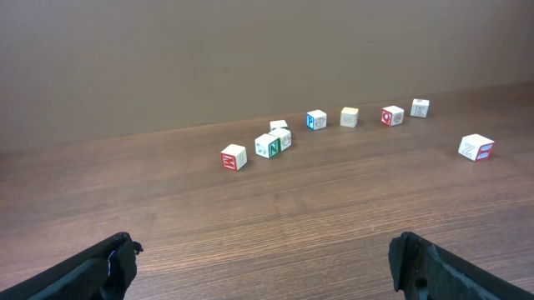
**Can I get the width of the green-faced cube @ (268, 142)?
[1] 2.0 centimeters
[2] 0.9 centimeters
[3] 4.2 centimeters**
3

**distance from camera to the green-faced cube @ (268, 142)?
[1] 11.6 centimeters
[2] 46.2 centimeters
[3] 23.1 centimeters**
2

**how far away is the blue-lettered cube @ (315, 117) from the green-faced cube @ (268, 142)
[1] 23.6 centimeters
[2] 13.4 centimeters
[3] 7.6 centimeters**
2

